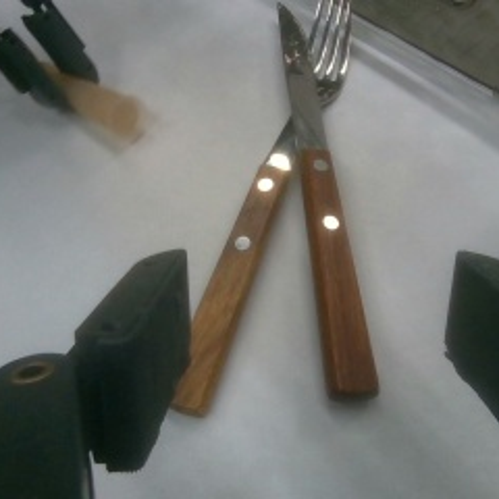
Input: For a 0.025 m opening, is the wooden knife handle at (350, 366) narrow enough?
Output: yes
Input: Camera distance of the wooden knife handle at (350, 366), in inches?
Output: 5.5
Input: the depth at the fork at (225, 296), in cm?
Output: 15.7
